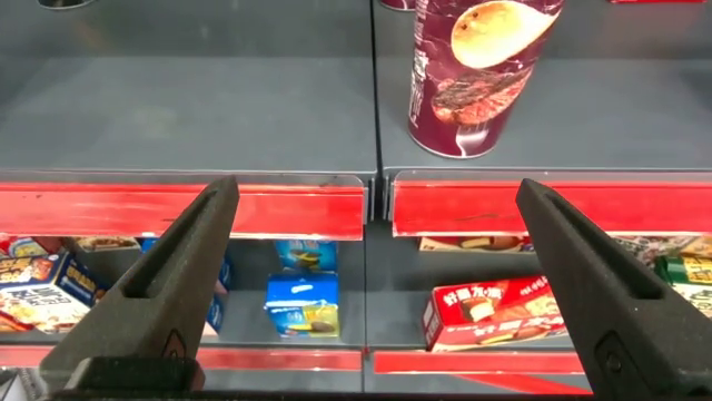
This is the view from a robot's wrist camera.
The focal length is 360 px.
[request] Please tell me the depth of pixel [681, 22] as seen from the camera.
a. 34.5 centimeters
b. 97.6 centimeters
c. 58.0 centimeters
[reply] a
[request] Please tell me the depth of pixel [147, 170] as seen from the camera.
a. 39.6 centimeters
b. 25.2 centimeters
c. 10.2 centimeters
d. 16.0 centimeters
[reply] b
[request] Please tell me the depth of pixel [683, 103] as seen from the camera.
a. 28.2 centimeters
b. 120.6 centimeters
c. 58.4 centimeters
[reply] a
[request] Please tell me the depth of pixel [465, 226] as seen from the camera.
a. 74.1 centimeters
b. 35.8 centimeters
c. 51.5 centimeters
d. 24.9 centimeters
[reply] d
